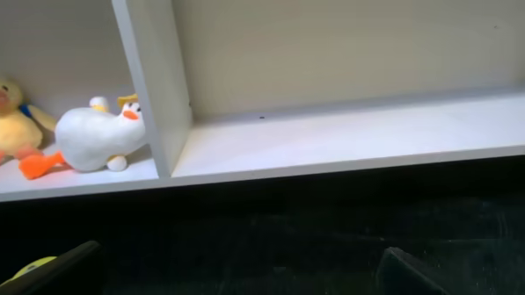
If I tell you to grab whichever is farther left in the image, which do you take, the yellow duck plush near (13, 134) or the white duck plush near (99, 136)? the yellow duck plush
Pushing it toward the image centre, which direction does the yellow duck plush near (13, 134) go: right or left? right
